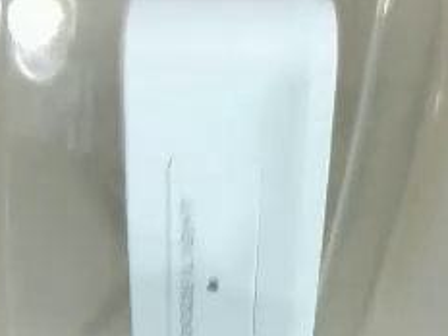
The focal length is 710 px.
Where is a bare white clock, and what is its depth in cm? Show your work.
Location: (226, 221)
Edge pixels: (126, 222), (323, 222)
Span in the image = 323 - 126 = 197 px
True span ≈ 4.7 cm
Depth = focal length × true span / span in the image = 710 × 4.7 / 197 = 16.9 cm
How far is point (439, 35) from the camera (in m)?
0.217
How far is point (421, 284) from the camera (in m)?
0.248
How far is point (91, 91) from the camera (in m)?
0.224
